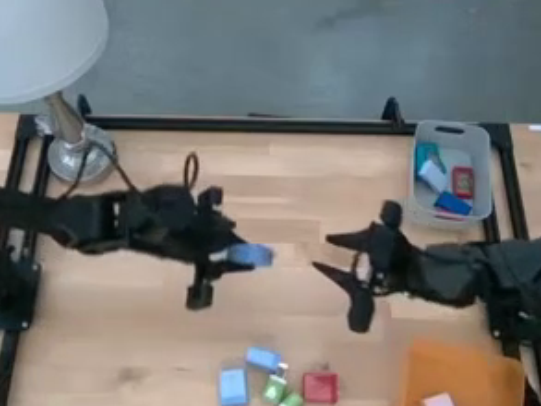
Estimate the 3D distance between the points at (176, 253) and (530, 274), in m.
0.468
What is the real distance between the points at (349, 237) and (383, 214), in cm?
5.7
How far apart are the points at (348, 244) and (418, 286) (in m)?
0.126
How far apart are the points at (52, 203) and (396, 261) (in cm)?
44.8
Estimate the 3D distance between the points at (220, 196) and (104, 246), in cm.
19.2
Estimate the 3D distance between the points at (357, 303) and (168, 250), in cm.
26.9
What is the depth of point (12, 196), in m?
0.728
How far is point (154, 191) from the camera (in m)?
0.752
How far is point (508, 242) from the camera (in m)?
0.762
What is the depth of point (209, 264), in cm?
84.4
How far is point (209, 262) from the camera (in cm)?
84.5
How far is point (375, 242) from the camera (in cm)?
76.3
